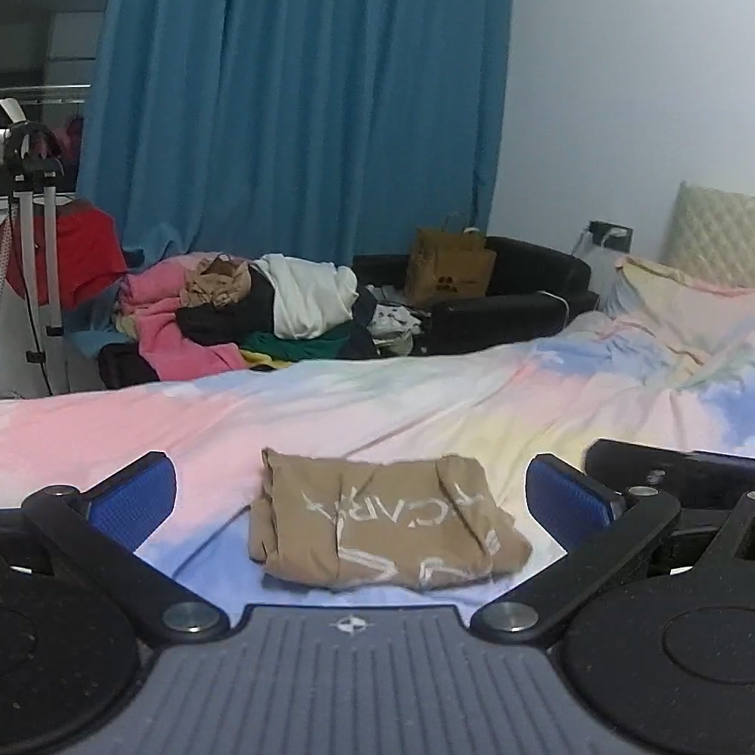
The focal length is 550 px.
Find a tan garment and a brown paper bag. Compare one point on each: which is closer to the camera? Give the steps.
Tan garment: at (384, 524), depth ~ 54.2 cm
Brown paper bag: at (450, 269), depth ~ 197.8 cm
Compare the depths: 54.2 < 197.8
Closer: tan garment
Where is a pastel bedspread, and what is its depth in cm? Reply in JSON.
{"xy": [55, 440], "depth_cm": 65.3}
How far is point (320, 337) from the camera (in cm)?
153.4
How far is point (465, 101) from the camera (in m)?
2.041
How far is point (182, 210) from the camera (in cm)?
175.3
